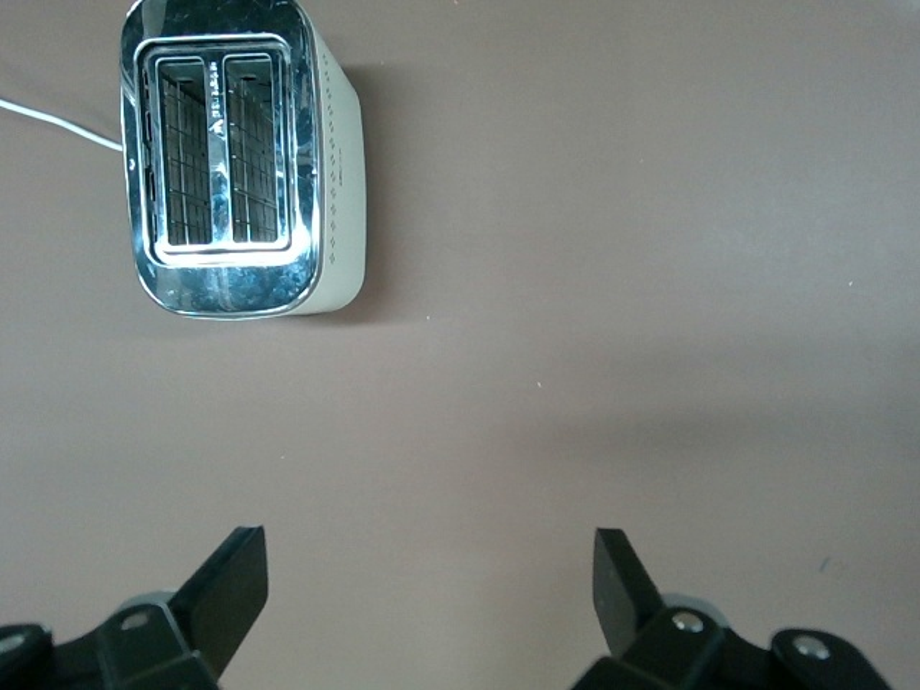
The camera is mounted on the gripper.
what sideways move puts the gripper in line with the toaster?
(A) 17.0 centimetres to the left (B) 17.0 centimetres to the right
A
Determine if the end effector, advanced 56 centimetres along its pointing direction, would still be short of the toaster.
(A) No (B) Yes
A
